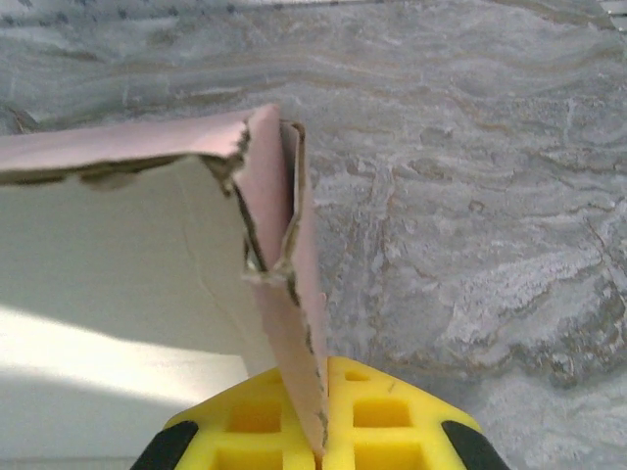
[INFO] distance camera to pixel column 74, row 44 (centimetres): 38.5
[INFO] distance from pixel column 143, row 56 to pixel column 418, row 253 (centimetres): 33.1
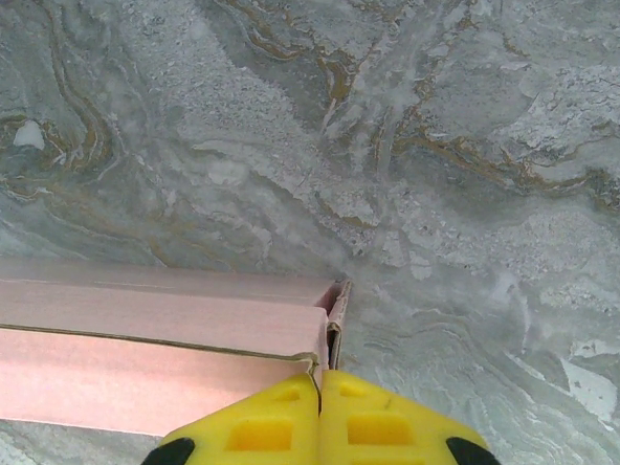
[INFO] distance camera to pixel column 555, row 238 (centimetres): 22.1
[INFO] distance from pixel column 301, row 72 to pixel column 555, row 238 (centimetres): 17.3
